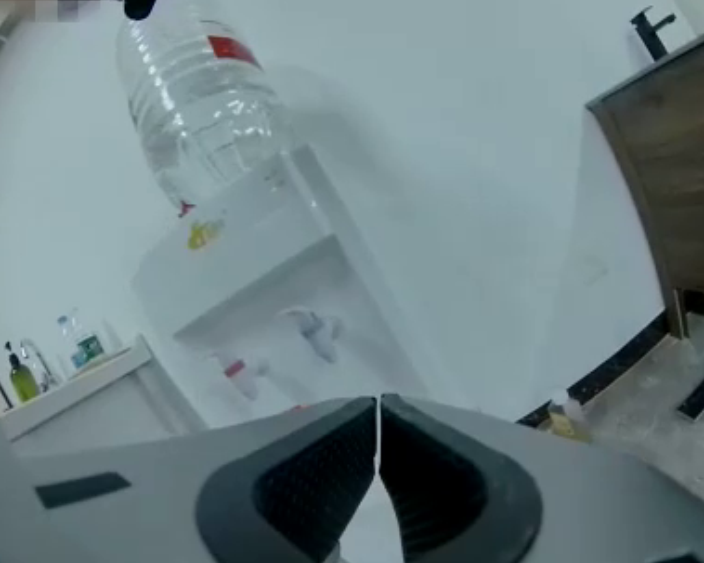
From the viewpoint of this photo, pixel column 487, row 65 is 50.4 cm away.
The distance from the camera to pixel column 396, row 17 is 50.6 cm.
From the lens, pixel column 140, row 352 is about 71.1 cm away.
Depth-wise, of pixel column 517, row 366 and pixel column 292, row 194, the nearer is pixel column 292, row 194.
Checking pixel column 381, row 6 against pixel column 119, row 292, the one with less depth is pixel column 381, row 6.
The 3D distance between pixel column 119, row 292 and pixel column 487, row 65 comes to 116.0 cm.
